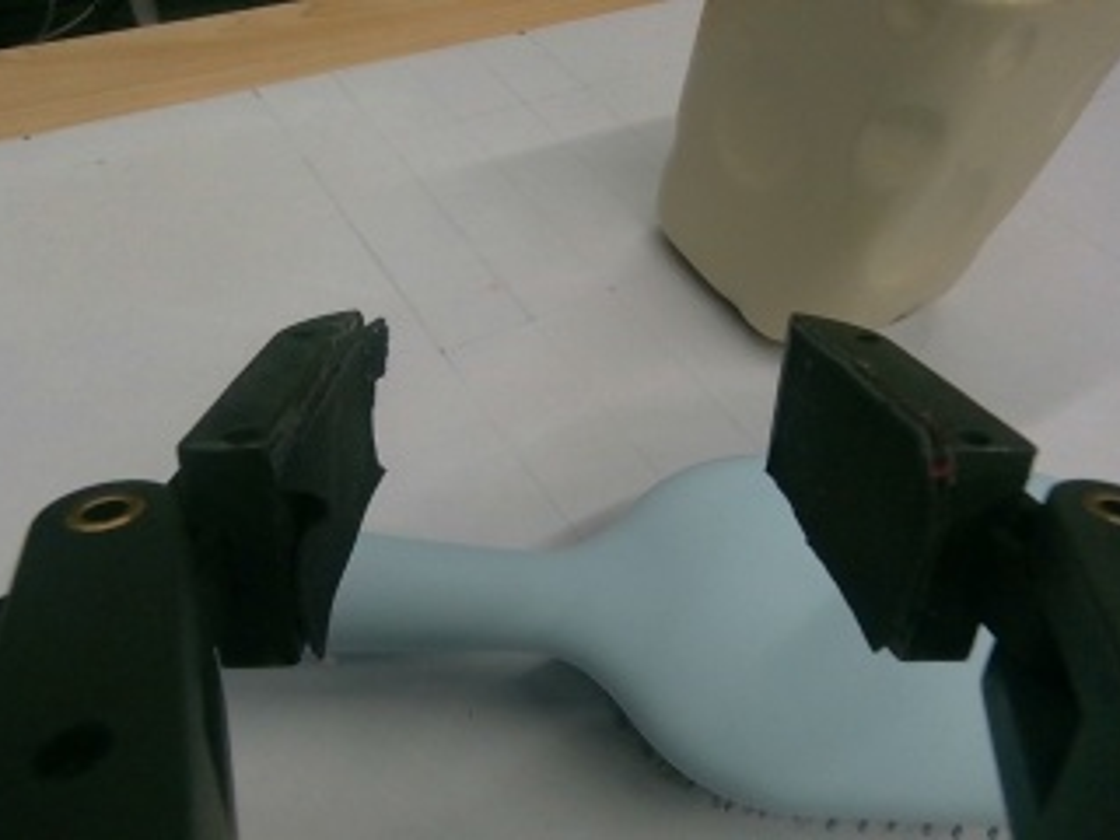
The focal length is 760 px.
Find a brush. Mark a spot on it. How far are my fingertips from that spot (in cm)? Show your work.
Where the fingertips would meet: pixel (569, 387), depth ≈ 10.8 cm
Brush: pixel (687, 603), depth ≈ 14.1 cm
Forward = object depth − fingertip depth = 14.1 − 10.8 = 3.3 cm
Right of the fingertips ≈ 2.3 cm
Down from the fingertips ≈ 3.9 cm
Straight-line distance = √(forward² + right² + down²) = √(3.3² + 2.3² + 3.9²) = 5.6 cm
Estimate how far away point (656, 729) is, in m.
0.135
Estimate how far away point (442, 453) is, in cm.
19.9
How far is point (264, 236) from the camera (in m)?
0.241
